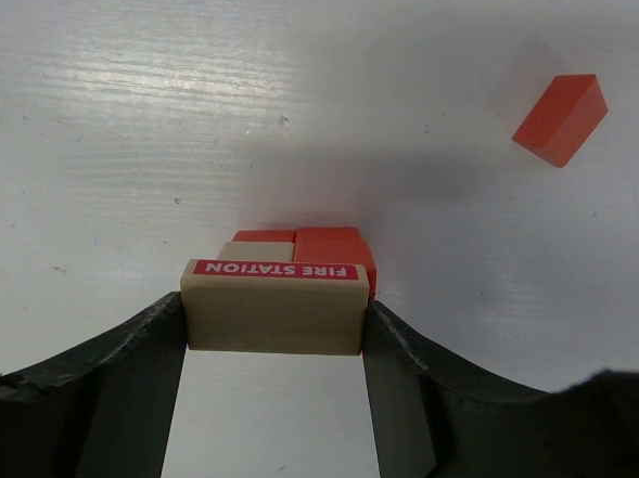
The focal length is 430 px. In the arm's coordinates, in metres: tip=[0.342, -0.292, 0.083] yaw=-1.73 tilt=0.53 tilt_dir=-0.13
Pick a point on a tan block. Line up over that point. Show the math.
Tan block: at (285, 308)
Where the gripper would land: (274, 306)
Gap right in the image ≈ 0.004 m
Gap up in the image ≈ 0.005 m
Image right, in the arm's axes = (cos(yaw), sin(yaw)) = (cos(-1.73), sin(-1.73)) = (-0.159, -0.987)
Image up, in the arm's axes = (-sin(yaw), cos(yaw)) = (0.987, -0.159)
Move = gap right · image right + gap up · image up = 0.004 · (-0.159, -0.987) + 0.005 · (0.987, -0.159) = (0.004, -0.005) m
New position = tip + move = (0.342, -0.292) + (0.004, -0.005) = (0.346, -0.297) m
Length of the move = √(0.004² + (-0.005)²) = 0.006 m
Already lined up (within 0.02 m)? 0.006 < 0.02, so yes
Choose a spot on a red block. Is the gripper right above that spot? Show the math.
Red block: at (570, 108)
Where the gripper would land: (274, 306)
Gap right in the image ≈ 0.108 m
Gap up in the image ≈ 0.066 m
Image right, in the arm's axes = (cos(yaw), sin(yaw)) = (cos(-1.73), sin(-1.73)) = (-0.159, -0.987)
Image up, in the arm's axes = (-sin(yaw), cos(yaw)) = (0.987, -0.159)
Move = gap right · image right + gap up · image up = 0.108 · (-0.159, -0.987) + 0.066 · (0.987, -0.159) = (0.048, -0.117) m
New position = tip + move = (0.342, -0.292) + (0.048, -0.117) = (0.390, -0.409) m
Length of the move = √(0.048² + (-0.117)²) = 0.126 m
Lined up (within 0.02 m)? 0.126 ≥ 0.02, so no
